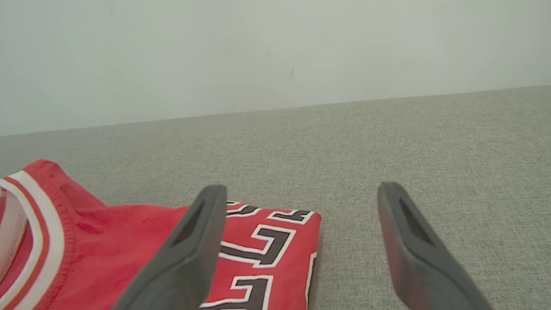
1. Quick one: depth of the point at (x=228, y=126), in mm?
about 444 mm
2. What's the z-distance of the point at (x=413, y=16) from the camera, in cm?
about 54.5 cm
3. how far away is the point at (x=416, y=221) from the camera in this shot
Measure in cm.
about 8.9 cm
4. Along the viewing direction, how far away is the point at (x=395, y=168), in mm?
about 291 mm
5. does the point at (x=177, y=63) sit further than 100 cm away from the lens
nope
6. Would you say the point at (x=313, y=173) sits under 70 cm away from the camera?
yep
